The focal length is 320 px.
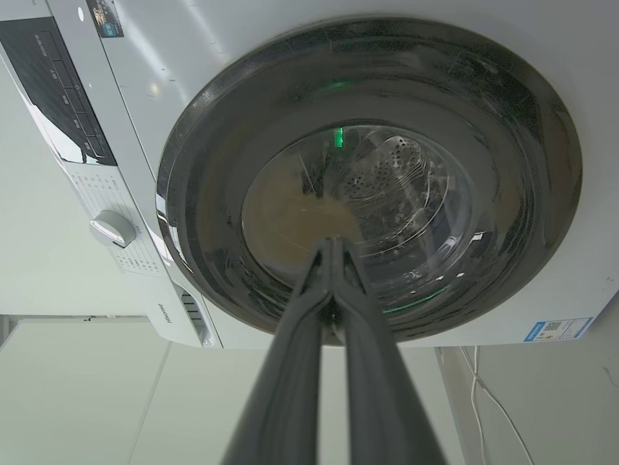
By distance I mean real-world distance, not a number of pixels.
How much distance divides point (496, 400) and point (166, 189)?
109.5 centimetres

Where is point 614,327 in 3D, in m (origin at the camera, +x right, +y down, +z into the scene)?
(0.546, 0.170, 0.520)

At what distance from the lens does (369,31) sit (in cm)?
26.5

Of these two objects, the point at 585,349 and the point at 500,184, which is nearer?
the point at 500,184

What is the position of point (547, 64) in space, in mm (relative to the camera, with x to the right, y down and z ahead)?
(237, -168, 295)

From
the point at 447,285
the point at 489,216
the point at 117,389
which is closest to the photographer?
the point at 489,216

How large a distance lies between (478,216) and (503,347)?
0.71 m

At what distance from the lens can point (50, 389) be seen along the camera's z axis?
1350mm

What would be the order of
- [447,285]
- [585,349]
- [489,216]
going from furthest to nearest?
1. [585,349]
2. [447,285]
3. [489,216]

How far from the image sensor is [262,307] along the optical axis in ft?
1.61

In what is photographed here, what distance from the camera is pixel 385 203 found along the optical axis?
1.459ft

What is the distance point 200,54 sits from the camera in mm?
307

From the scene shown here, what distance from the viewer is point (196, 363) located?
1.40 meters

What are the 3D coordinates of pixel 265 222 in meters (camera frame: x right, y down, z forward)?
(-0.060, -0.014, 0.440)

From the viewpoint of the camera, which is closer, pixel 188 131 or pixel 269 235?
pixel 188 131

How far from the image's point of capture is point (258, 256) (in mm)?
466

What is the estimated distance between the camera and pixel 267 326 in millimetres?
503

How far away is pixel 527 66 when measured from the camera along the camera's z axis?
27.6cm

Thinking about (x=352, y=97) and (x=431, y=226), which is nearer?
(x=352, y=97)

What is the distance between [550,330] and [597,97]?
1.435 ft

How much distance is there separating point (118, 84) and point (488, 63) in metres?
0.38

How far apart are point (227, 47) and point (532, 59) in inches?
11.68

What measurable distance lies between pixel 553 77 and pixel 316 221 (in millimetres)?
322
